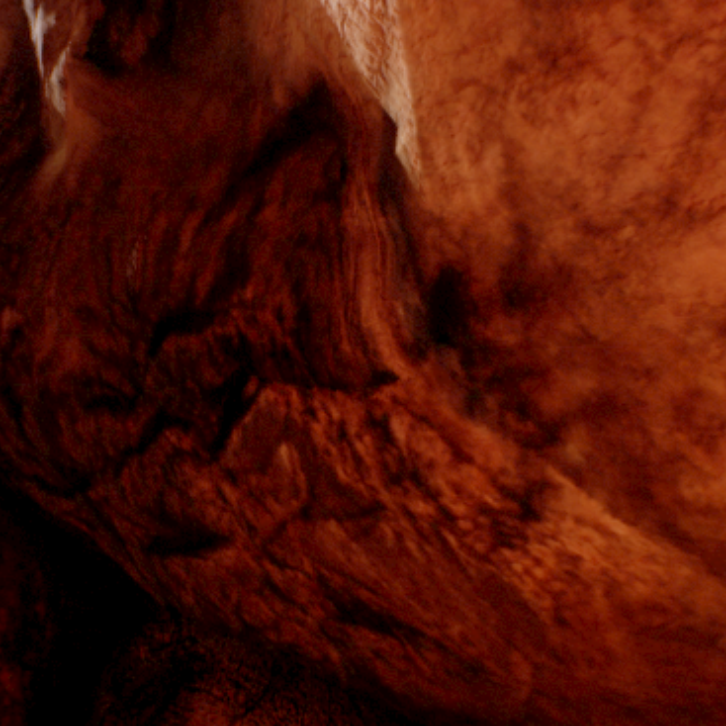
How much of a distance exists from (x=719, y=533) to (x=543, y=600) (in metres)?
1.55

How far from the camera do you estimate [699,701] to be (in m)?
5.43

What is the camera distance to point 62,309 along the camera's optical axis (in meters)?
7.39

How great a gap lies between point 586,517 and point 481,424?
0.86 m

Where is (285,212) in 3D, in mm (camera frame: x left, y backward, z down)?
(715, -5617, -1389)

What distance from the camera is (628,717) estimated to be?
5942 millimetres

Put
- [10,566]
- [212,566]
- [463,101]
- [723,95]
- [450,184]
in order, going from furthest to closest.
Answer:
[10,566], [212,566], [450,184], [463,101], [723,95]

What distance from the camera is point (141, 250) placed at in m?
6.17

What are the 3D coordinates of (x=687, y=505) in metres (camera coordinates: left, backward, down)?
(-1.92, -4.13, 0.81)

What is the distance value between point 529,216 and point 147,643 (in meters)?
7.68

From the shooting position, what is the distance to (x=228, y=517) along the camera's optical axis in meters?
6.75

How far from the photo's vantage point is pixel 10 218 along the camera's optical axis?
8272 mm

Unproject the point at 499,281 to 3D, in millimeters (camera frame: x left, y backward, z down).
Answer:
(-861, -4115, -541)

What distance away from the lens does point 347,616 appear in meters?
6.86

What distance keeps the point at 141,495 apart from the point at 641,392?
580 cm

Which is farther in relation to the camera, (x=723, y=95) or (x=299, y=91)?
(x=299, y=91)

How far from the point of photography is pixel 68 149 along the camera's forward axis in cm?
731

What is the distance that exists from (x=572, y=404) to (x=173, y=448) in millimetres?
4241

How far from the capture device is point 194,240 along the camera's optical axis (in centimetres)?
586

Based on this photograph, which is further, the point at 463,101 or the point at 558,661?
the point at 558,661

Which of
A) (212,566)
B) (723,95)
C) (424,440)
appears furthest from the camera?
(212,566)

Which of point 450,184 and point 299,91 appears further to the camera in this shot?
point 299,91

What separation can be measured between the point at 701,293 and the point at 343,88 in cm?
299
